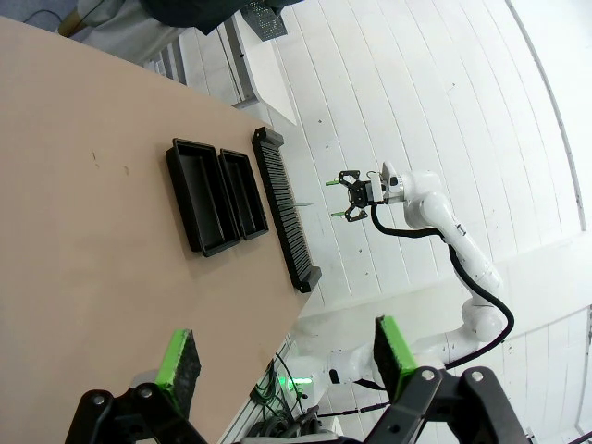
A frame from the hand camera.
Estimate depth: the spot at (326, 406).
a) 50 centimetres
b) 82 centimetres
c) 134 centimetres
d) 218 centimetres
d) 218 centimetres
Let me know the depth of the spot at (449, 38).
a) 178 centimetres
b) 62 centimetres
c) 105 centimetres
a) 178 centimetres
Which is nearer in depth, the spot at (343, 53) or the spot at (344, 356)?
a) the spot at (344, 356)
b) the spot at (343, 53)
a) the spot at (344, 356)
